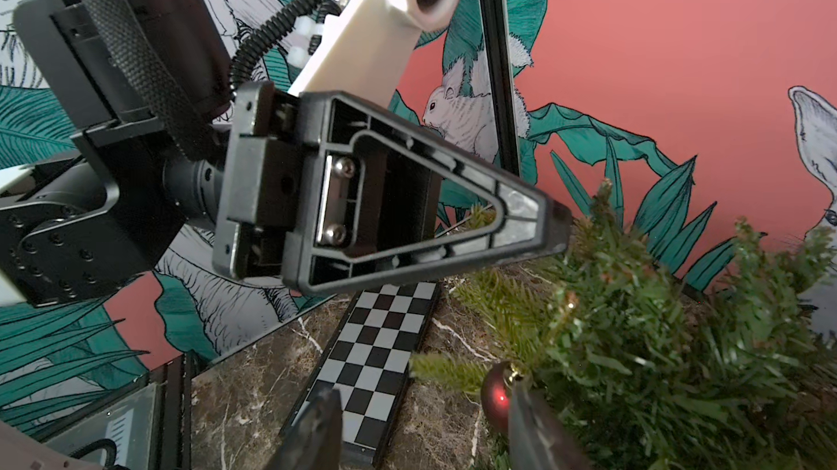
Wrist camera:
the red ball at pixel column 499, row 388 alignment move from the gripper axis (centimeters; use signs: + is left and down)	-3, 6
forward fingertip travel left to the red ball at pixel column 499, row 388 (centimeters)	5
